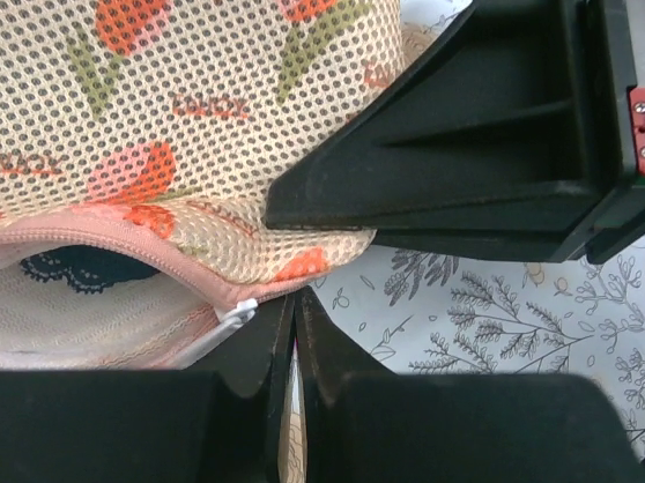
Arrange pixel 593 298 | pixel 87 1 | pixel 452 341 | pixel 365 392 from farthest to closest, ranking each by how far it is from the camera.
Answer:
pixel 593 298 → pixel 452 341 → pixel 87 1 → pixel 365 392

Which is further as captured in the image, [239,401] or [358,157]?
[358,157]

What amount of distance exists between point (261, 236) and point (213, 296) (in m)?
0.02

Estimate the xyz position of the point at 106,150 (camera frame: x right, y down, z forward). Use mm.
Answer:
(-65, -27, 132)

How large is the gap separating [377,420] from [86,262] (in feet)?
0.41

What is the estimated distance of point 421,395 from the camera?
1.31 inches

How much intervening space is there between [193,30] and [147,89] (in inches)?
0.88

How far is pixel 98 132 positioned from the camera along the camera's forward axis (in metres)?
0.13

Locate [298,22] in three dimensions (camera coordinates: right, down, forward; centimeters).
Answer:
(-0.7, -6.5, 13.4)

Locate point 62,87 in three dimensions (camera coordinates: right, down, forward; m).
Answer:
(-0.075, -0.044, 0.125)

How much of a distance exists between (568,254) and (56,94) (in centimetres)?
15.2

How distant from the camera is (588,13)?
106 millimetres

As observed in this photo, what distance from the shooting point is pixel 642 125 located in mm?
90

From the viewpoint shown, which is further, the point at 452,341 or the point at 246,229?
the point at 452,341

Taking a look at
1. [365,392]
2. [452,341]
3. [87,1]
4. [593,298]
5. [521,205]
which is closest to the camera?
[365,392]

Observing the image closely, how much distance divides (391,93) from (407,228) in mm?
39

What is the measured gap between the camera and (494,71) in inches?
4.93

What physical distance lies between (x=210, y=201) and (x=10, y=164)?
0.188ft

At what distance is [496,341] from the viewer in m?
0.22

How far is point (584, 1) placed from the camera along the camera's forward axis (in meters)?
0.11

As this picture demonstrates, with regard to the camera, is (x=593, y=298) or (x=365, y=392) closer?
(x=365, y=392)

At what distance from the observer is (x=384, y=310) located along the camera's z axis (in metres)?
0.20

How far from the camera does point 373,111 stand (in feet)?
0.42
